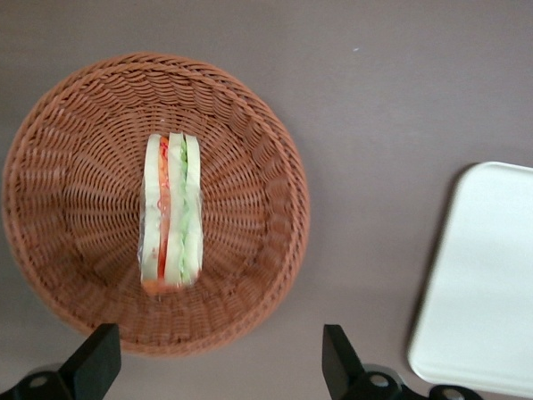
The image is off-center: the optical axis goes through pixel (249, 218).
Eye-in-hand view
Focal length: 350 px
In cm, what are the coordinates of the sandwich in a camera-aligned frame (x forward, y left, z up) whose origin is the gripper's fingertip point?

(13.3, 5.3, 5.7)

